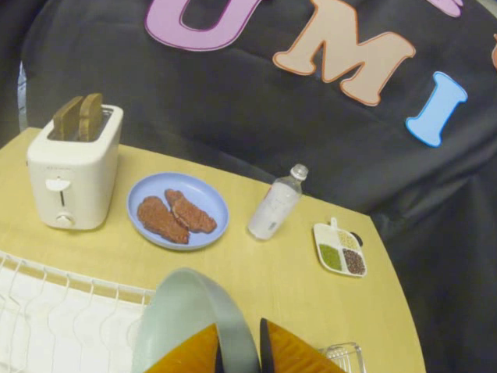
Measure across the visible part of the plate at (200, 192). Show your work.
Real span ≈ 20.6 cm
Edge pixels: (127, 211), (228, 211)
Apparent span = 228 - 127 = 101 px
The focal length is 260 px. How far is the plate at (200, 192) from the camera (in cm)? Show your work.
Depth = focal length · real span / apparent span = 260 · 20.6 / 101 = 53.0 cm
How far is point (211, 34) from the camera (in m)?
0.458
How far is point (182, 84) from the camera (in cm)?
57.1
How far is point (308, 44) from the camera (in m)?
0.477
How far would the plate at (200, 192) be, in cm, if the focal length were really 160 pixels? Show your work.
Depth = focal length · real span / apparent span = 160 · 20.6 / 101 = 32.6 cm
